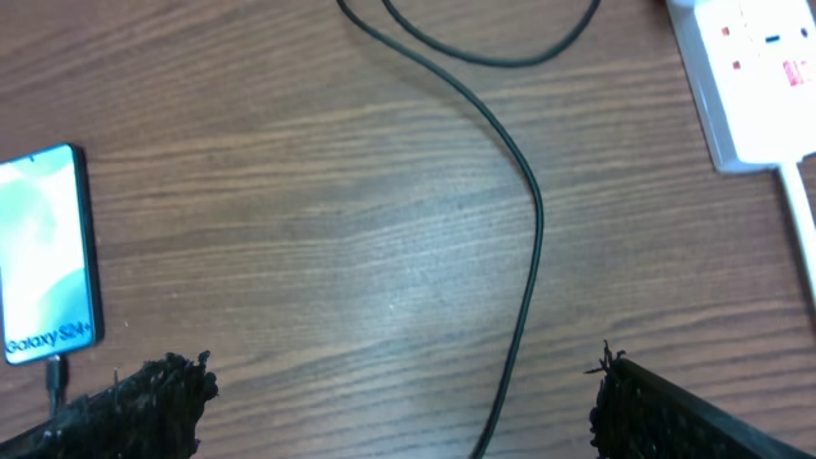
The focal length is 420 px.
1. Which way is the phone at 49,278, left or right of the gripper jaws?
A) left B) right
A)
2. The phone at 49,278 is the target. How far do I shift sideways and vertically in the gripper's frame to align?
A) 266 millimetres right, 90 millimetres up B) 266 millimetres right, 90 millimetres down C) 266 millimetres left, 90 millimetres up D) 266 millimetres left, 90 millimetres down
D)
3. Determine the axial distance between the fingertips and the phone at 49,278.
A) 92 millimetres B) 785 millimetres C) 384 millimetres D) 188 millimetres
D)
